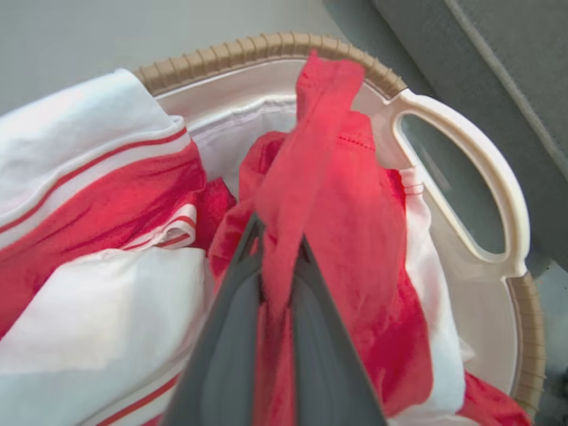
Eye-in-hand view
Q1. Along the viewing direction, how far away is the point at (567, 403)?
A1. about 36.1 centimetres

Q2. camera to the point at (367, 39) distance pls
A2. about 35.1 centimetres

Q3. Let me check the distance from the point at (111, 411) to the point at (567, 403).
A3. about 51.7 centimetres

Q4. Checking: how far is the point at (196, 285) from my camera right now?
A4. about 15.5 centimetres

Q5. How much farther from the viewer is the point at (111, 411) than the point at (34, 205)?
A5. about 2.3 centimetres

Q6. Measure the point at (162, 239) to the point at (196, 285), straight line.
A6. about 3.1 centimetres

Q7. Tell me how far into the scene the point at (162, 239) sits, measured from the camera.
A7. about 15.1 centimetres

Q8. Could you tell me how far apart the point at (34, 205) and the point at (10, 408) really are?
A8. about 8.2 centimetres

